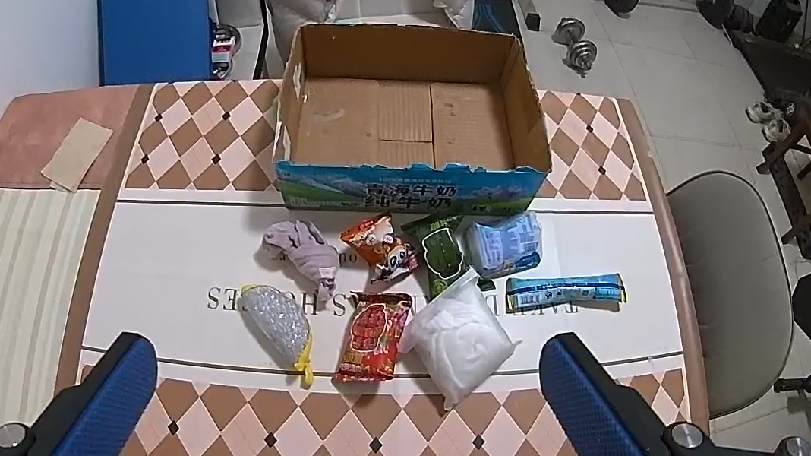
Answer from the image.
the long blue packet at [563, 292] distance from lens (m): 0.58
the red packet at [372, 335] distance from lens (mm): 530
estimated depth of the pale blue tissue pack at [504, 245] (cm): 58
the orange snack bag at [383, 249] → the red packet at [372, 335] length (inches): 4
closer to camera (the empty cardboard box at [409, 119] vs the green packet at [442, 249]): green packet
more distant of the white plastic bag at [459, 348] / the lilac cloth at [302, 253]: lilac cloth
